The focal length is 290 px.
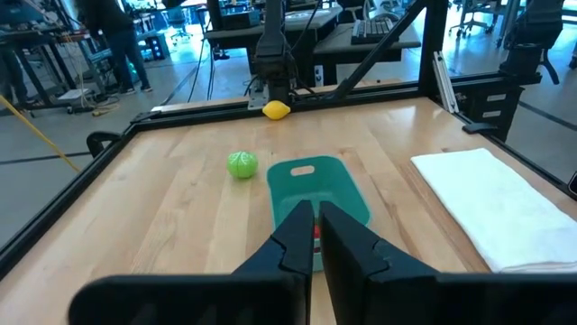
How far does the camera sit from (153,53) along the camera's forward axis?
4963mm

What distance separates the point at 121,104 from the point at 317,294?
400.6 centimetres

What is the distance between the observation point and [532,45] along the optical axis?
0.666 m

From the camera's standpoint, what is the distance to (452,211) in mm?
354

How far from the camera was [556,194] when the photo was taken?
1.203 feet

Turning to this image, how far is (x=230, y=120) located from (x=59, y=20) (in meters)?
4.137

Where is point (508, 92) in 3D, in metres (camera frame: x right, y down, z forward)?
(0.534, -0.179, 0.710)

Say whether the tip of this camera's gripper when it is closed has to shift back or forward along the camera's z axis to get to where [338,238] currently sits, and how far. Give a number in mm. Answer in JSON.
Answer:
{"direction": "back", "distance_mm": 32}

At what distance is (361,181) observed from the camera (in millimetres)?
438

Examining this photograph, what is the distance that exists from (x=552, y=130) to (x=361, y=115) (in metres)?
2.331

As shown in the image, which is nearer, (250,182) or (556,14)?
(250,182)

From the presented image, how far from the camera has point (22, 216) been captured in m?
1.834

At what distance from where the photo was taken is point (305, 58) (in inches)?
39.95

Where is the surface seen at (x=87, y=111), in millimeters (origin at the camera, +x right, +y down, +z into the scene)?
(-2464, -652, 3495)

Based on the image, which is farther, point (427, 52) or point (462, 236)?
point (427, 52)

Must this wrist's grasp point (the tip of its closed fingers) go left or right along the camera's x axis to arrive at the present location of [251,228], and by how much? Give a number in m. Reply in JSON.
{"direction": "left", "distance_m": 0.061}

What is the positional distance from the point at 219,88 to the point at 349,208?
3204 mm

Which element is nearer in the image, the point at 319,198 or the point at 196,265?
the point at 196,265

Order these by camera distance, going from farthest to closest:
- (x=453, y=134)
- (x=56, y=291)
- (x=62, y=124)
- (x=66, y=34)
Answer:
(x=66, y=34), (x=62, y=124), (x=453, y=134), (x=56, y=291)

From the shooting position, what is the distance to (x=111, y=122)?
310.0cm

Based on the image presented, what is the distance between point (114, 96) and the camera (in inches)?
149.92

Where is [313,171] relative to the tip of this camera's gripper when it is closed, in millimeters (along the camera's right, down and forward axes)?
(21, -10, 296)

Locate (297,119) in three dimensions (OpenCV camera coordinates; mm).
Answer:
(14, -103, 660)

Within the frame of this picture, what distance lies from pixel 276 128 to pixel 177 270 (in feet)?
1.215

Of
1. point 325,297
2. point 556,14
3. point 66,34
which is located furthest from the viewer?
point 66,34

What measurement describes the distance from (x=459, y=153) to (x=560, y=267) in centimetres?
22.3

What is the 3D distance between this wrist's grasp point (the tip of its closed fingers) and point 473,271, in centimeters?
26.1
